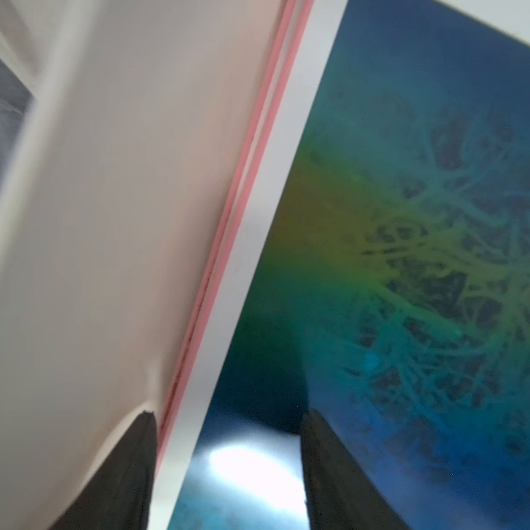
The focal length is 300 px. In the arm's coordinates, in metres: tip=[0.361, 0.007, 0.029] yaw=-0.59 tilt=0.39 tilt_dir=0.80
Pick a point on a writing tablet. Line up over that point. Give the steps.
Writing tablet: at (437, 274)
Where the gripper would land: (219, 414)
Offset right in the image ≈ 0.072 m
Offset up in the image ≈ 0.045 m
Image right, in the arm's axes = (cos(yaw), sin(yaw)) = (cos(-0.59), sin(-0.59)) = (0.831, -0.556)
Image up, in the arm's axes = (-sin(yaw), cos(yaw)) = (0.556, 0.831)
Move = offset right × image right + offset up × image up = 0.072 × (0.831, -0.556) + 0.045 × (0.556, 0.831) = (0.085, -0.003) m
Target = tip + move = (0.361, 0.007) + (0.085, -0.003) = (0.446, 0.004) m
Length of the move = √(0.085² + (-0.003)²) = 0.085 m
Lined up to begin with (within 0.02 m)? 0.085 ≥ 0.02, so no
